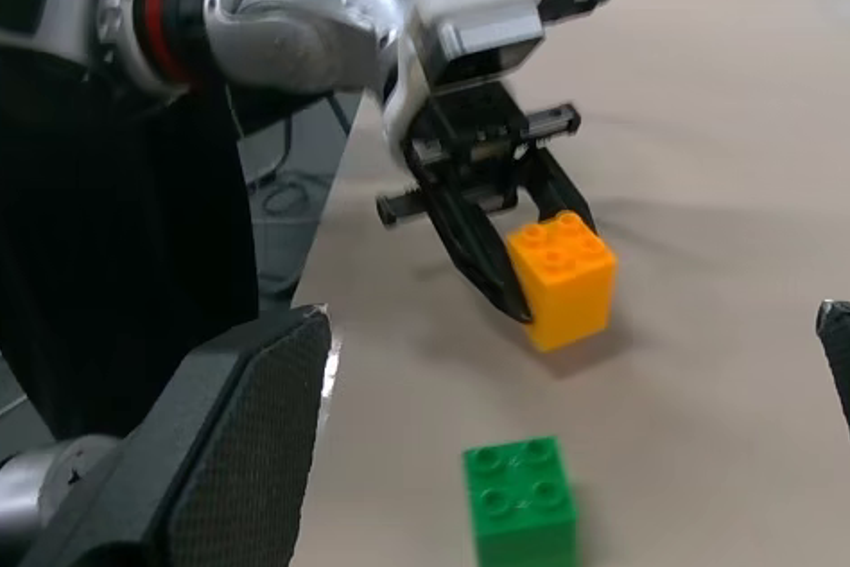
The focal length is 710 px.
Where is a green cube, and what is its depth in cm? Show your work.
Pixel: (524, 517)
Opposite edges: (471, 523), (574, 508)
Size in the image = sqrt((574 - 471)**2 + (523 - 508)**2) = 104 px
Actual size ~ 2.9 cm
Depth = focal length * actual size / size in the image = 710 * 2.9 / 104 = 19.8 cm
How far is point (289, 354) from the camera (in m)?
0.08
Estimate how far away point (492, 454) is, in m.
0.21
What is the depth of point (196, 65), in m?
0.36
